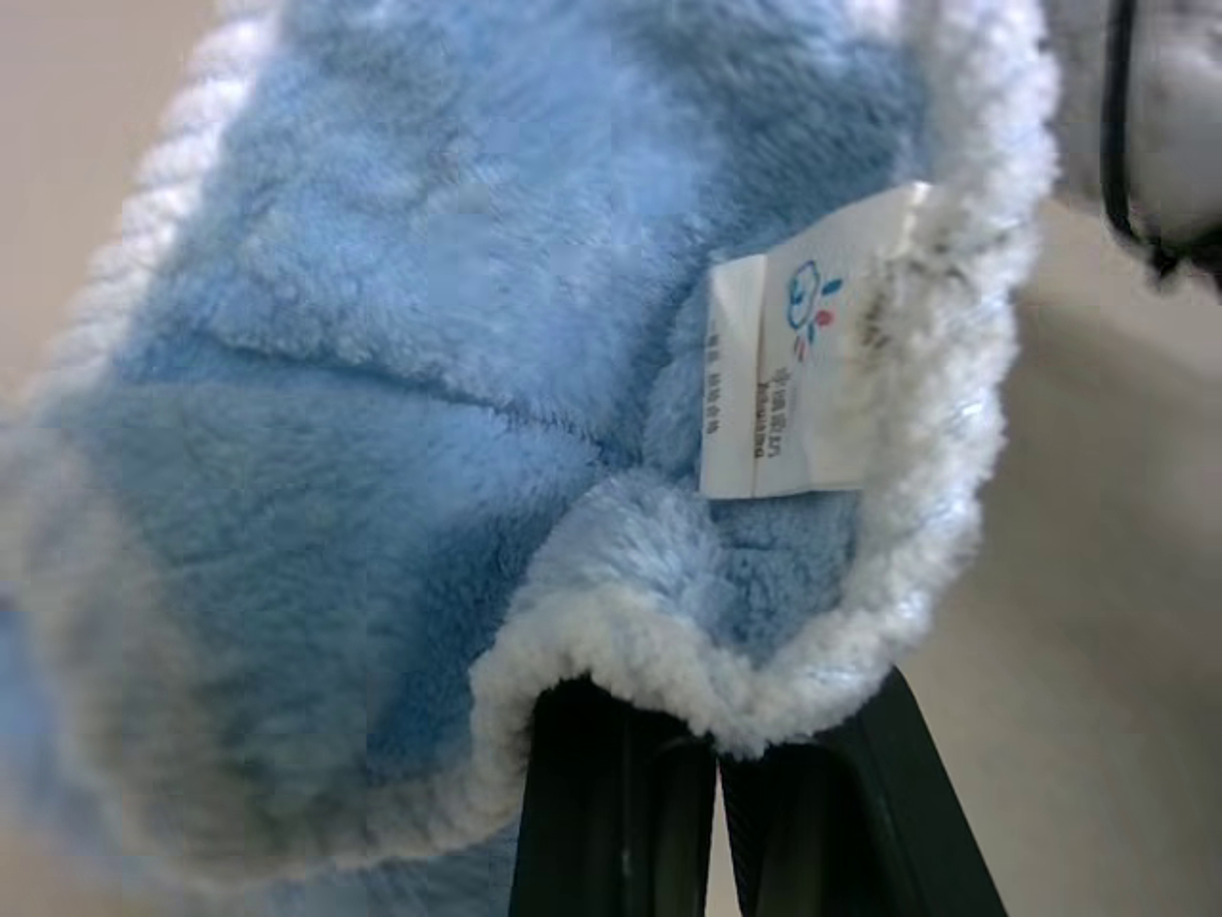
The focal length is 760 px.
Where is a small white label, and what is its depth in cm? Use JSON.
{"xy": [793, 354], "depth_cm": 7.6}
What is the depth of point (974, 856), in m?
0.055
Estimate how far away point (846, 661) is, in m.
0.061
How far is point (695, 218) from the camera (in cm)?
9.7
